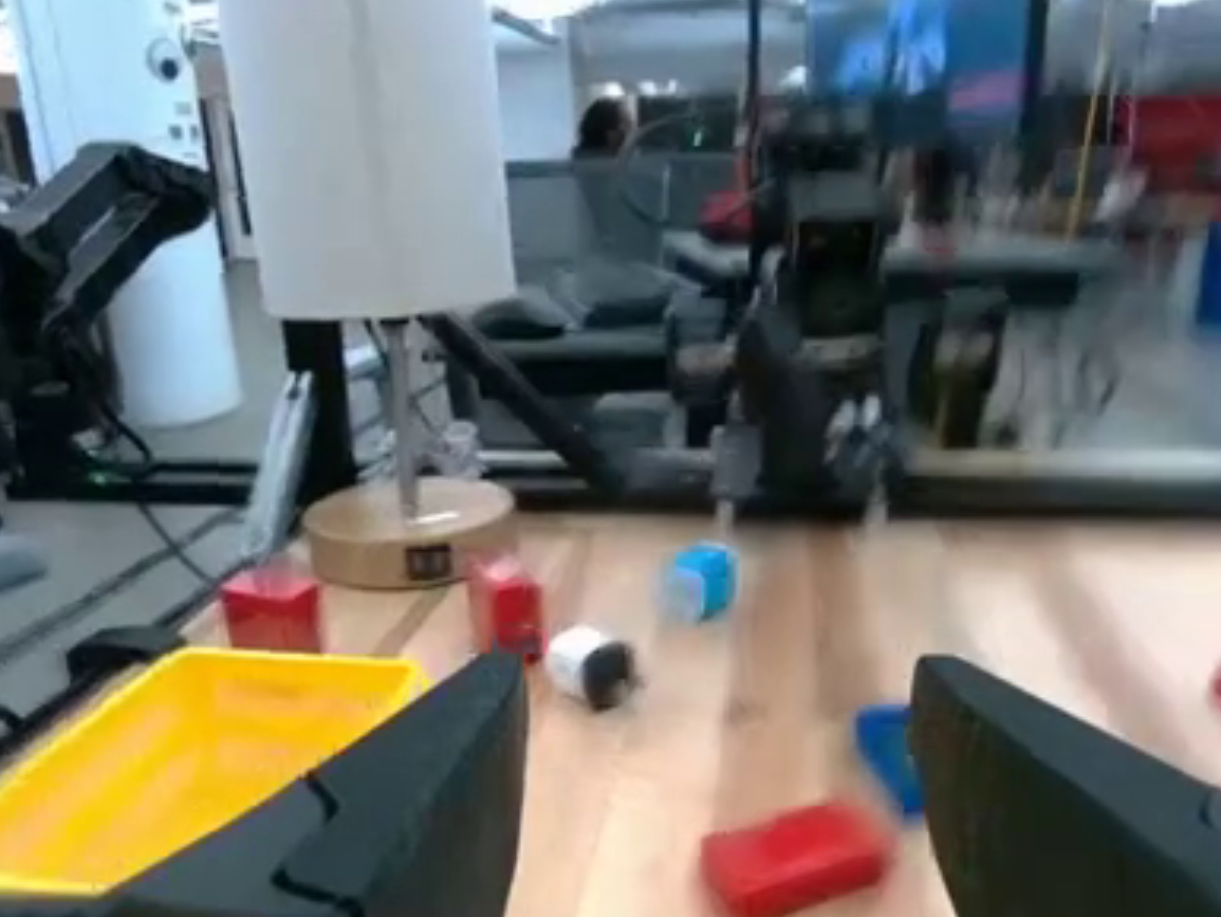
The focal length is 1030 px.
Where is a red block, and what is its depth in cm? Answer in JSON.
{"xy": [803, 858], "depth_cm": 36.7}
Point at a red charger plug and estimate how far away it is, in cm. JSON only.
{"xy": [515, 620], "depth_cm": 53.9}
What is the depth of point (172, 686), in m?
0.430
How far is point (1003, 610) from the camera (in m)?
0.599
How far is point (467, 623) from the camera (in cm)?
60.3
